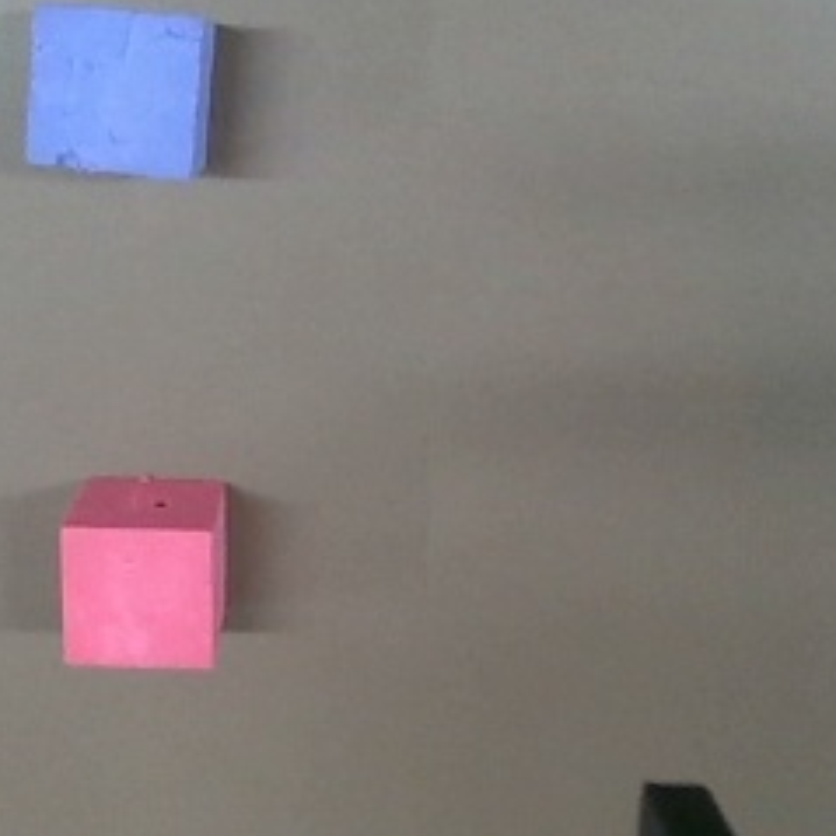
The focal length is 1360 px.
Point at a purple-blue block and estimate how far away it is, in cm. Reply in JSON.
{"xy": [124, 78], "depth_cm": 49.1}
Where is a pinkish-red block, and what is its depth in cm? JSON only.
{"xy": [141, 540], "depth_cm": 52.9}
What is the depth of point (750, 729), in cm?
61.1
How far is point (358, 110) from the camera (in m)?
0.552
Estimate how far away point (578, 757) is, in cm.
61.4
